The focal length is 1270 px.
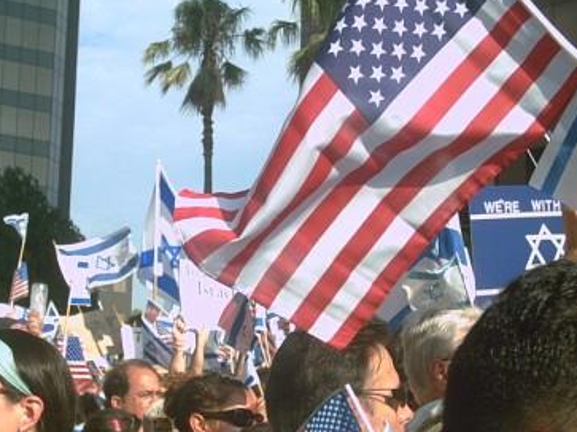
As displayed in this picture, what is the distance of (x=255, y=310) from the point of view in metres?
14.4

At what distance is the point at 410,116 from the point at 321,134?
339 millimetres

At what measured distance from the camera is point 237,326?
11.8 meters

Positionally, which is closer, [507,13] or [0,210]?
[507,13]

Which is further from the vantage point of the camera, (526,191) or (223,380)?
(526,191)

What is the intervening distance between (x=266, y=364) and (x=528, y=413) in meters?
10.4

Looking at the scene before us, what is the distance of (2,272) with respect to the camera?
60.7m

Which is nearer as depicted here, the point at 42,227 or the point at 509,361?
the point at 509,361

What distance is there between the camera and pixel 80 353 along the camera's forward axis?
13.2 m

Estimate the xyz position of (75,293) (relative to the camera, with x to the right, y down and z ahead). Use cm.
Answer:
(-290, 105, 1720)

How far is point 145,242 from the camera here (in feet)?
49.6

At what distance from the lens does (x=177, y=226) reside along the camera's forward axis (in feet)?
17.3

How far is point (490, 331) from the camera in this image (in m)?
1.78

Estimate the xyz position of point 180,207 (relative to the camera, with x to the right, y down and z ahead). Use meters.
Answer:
(-0.45, -0.04, 5.31)

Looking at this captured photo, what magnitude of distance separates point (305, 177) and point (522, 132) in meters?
0.81

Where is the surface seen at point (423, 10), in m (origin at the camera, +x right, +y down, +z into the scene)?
(0.49, -0.74, 4.56)

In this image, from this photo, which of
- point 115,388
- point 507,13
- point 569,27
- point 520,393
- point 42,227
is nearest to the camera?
point 520,393

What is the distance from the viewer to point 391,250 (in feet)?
15.0

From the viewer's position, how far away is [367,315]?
4.45m

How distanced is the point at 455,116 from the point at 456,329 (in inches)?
40.2

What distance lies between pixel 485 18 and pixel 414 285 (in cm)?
331

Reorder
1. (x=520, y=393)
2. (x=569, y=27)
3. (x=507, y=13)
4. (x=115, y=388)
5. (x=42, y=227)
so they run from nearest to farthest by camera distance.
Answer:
(x=520, y=393) < (x=507, y=13) < (x=115, y=388) < (x=569, y=27) < (x=42, y=227)

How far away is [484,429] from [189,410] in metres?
3.39
